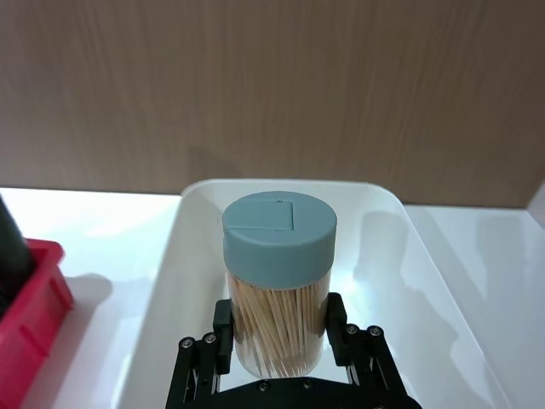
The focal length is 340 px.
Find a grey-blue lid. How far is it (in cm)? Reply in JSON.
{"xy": [278, 239], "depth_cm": 11.7}
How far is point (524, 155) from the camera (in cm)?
42.4
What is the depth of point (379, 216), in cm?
31.2
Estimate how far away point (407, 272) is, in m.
0.269
